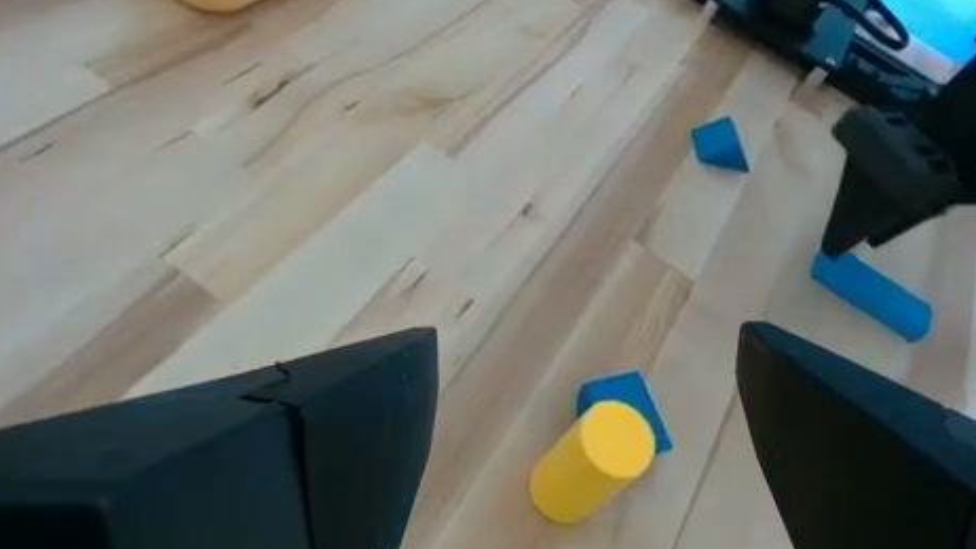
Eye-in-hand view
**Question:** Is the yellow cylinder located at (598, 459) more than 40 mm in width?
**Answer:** No

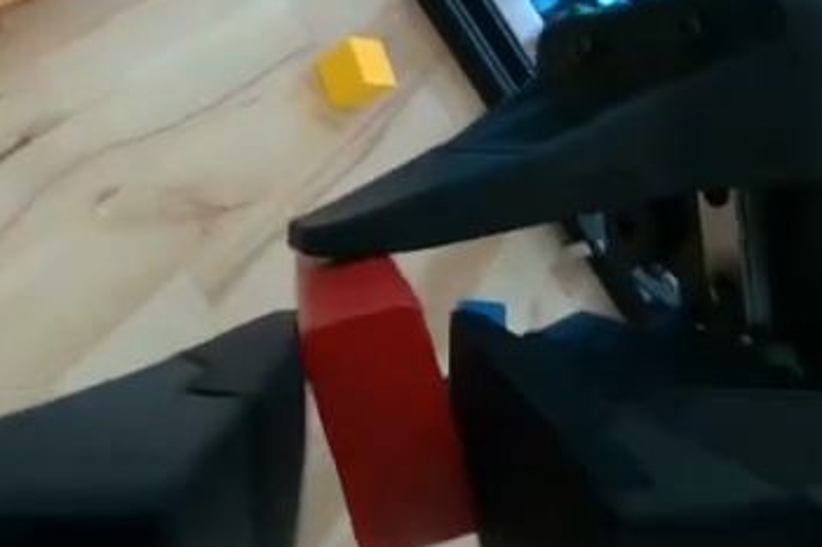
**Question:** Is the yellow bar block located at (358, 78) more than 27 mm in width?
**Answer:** Yes

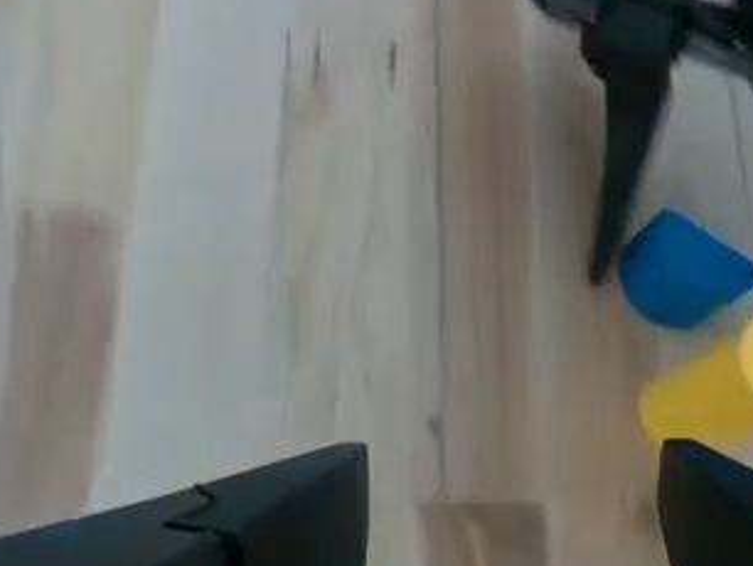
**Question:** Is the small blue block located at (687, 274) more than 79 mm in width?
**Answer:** No

